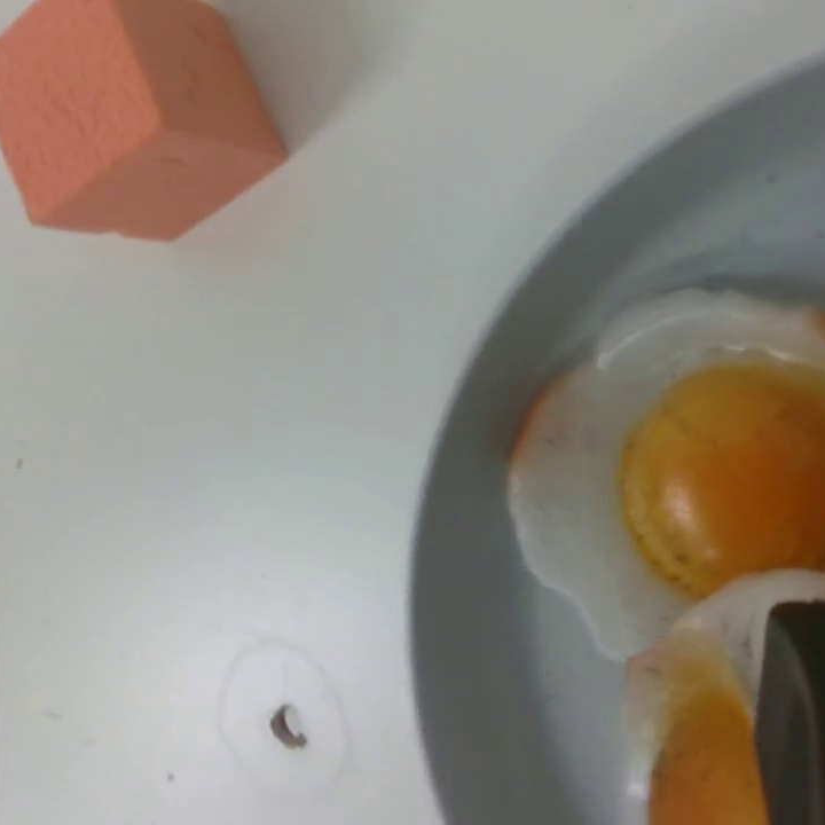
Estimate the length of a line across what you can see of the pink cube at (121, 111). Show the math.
Real span ≈ 5.3 cm
Endpoints: (8, 164), (241, 56)
Span in the image = √((241 - 8)² + (164 - 56)²) = 257 px
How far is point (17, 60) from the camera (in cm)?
20.1
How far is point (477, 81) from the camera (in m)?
0.202
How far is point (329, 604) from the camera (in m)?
0.227
